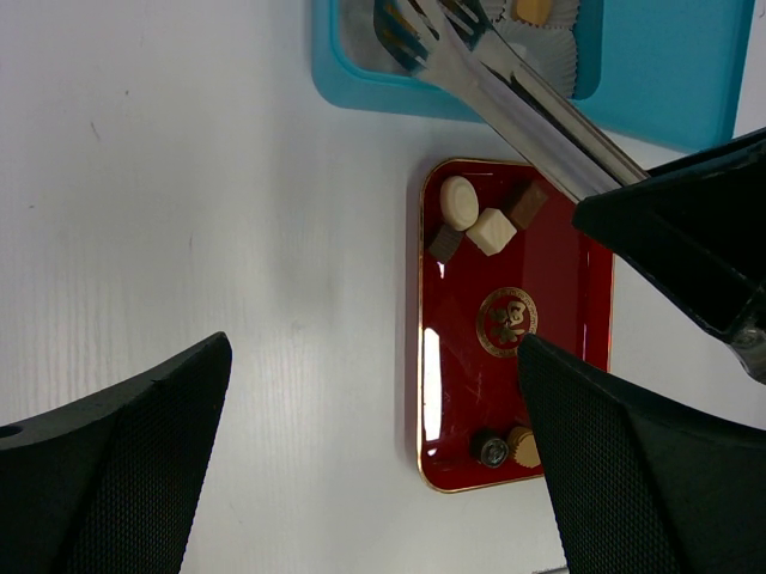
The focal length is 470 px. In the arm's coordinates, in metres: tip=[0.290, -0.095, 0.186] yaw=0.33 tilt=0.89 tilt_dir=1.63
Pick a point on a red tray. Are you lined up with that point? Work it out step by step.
Red tray: pixel (554, 272)
Spot straight below the gripper: (295, 308)
Gap right in the picture ≈ 0.204 m
Gap up in the picture ≈ 0.024 m
Picture right, in the arm's axes = (cos(yaw), sin(yaw)) = (cos(0.33), sin(0.33)) = (0.946, 0.324)
Picture up, in the arm's axes = (-sin(yaw), cos(yaw)) = (-0.324, 0.946)
Move = gap right × picture right + gap up × picture up = 0.204 × (0.946, 0.324) + 0.024 × (-0.324, 0.946) = (0.185, 0.089) m
Goal = tip + move = (0.290, -0.095) + (0.185, 0.089) = (0.475, -0.006) m
Distance to move = √(0.185² + 0.089²) = 0.205 m
Lined up (within 0.02 m)? 0.205 ≥ 0.02, so no
